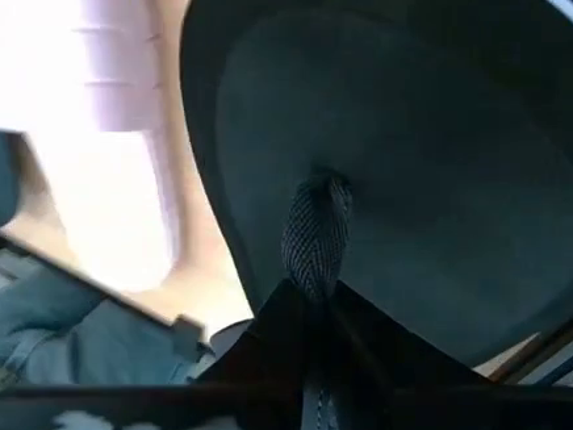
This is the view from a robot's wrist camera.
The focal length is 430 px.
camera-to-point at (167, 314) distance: 357 millimetres
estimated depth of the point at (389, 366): 63 millimetres
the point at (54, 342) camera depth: 610 millimetres
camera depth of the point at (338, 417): 84 millimetres
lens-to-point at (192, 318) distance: 348 millimetres
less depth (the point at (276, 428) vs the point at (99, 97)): the point at (276, 428)
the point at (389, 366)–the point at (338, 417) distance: 28 millimetres
